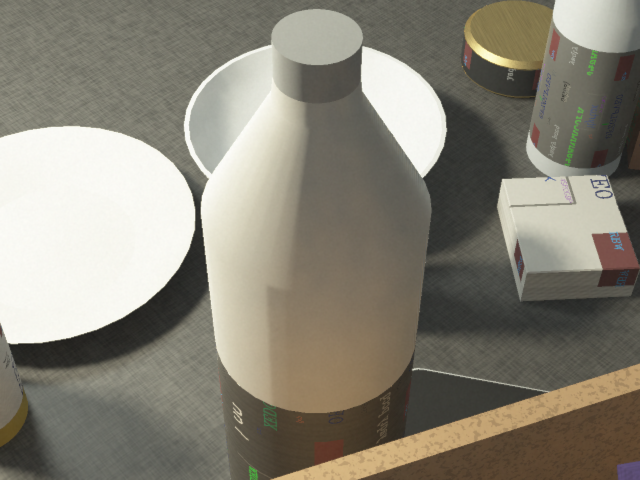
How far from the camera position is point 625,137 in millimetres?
731

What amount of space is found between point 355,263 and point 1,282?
0.371 metres

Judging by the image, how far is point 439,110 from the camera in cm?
71.9

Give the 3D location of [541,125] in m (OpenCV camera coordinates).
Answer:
(0.153, -0.079, 0.729)

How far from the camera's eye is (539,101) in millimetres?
724

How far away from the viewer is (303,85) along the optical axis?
343 millimetres

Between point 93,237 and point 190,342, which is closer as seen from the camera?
point 190,342

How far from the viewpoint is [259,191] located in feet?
1.212

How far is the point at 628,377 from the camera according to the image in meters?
0.366

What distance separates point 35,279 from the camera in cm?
67.6

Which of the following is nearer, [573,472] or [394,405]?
[573,472]

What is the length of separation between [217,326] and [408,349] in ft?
0.261

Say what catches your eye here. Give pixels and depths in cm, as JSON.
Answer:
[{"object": "can", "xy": [506, 47], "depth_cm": 79.1}]

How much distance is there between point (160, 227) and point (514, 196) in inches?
9.20

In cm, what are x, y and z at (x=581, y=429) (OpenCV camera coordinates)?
(9.2, 6.6, 37.0)

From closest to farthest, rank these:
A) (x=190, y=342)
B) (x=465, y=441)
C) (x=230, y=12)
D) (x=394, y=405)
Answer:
1. (x=465, y=441)
2. (x=394, y=405)
3. (x=190, y=342)
4. (x=230, y=12)

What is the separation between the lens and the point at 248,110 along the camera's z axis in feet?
2.507

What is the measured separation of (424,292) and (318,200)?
0.323m
